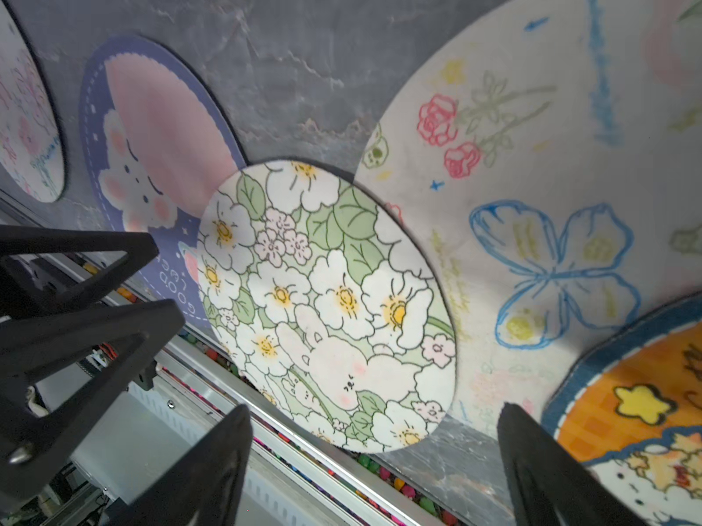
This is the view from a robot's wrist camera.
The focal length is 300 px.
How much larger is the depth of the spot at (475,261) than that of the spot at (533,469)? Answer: About 3.7 cm.
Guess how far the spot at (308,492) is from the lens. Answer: About 25.7 cm.
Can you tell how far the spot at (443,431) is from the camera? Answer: About 15.8 cm.
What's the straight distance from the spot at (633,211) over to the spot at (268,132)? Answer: About 14.9 cm.
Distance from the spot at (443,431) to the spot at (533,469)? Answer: About 8.4 cm.
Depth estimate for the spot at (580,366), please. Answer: About 10.9 cm.
